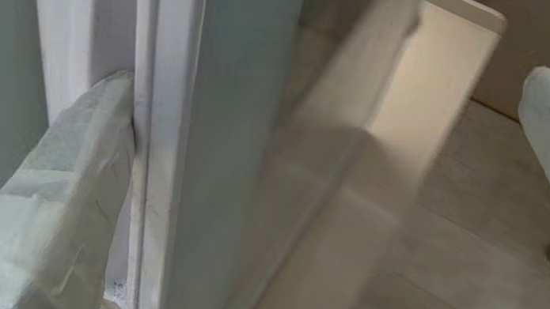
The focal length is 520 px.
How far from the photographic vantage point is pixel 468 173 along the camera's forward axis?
1939mm

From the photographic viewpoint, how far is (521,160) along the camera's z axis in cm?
207.5

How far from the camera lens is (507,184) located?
6.434 feet

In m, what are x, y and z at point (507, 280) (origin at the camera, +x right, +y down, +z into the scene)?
(0.708, 0.382, 1.574)

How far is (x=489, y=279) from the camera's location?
1.58 m

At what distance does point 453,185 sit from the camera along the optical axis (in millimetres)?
1879

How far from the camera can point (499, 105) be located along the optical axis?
217.1cm

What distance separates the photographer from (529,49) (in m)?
1.98

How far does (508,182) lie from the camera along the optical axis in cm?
196.8

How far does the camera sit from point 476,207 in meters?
1.84
